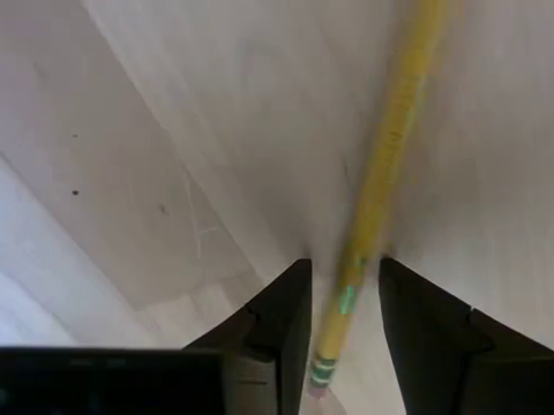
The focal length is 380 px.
<question>Depth reading at the yellow pencil? Round it. Write numbers in words.</question>
<answer>four inches</answer>
<question>In the wrist camera image, does the gripper need to move up or down to point straight at the yellow pencil?</question>
<answer>up</answer>
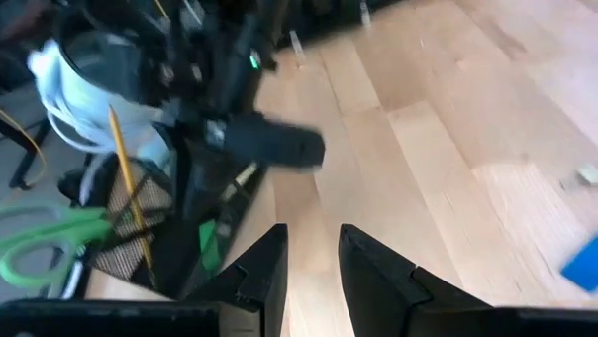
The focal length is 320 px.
<question>Depth reading at the green-handled scissors at (24, 243)? Round it. Write numbers in words.</question>
<answer>nine inches</answer>
<question>In the wrist camera image, does the gripper need to move up or down to point straight at the green-handled scissors at (24, 243)?</question>
<answer>down</answer>
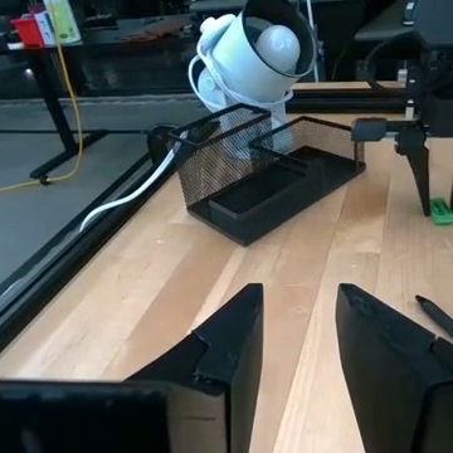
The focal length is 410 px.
<question>Depth reading at the eraser at (441, 210)? Round it. Write numbers in words.</question>
<answer>seventeen inches</answer>
